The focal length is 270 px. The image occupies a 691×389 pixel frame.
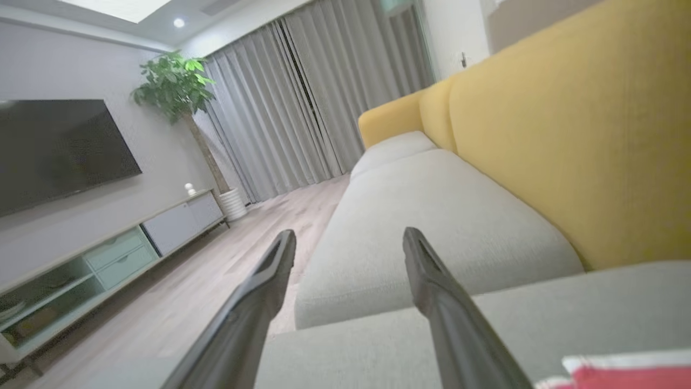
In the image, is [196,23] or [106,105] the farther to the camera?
[196,23]

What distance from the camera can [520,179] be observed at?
25.52 inches

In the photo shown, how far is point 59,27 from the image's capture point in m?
2.073

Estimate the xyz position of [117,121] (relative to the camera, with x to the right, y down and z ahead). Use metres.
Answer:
(-2.161, -0.894, 2.446)

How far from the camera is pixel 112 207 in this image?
2213 millimetres

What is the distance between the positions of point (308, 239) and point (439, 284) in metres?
1.776

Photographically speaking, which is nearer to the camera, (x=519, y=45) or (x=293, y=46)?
(x=519, y=45)

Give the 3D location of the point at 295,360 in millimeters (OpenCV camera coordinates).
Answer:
(-67, 192, 349)

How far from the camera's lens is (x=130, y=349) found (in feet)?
4.214

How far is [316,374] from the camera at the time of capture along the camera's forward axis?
0.311 meters

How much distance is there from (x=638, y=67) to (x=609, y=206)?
193mm

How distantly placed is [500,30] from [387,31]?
2.238 m

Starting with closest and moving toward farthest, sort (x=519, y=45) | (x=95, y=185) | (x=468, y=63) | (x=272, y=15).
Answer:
(x=519, y=45)
(x=468, y=63)
(x=95, y=185)
(x=272, y=15)

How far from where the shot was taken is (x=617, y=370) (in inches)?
7.03

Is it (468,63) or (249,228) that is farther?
(249,228)

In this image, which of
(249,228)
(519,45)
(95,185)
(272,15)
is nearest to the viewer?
(519,45)

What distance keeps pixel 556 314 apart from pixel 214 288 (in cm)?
171.3

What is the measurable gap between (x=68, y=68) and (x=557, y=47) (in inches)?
131.60

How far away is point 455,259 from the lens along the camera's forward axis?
1.580 ft

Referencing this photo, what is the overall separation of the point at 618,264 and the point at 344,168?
339.7 centimetres

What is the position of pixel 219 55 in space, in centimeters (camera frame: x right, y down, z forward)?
(-164.8, -209.2, 342.6)

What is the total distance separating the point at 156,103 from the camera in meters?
2.819

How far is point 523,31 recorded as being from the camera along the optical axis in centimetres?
103.3
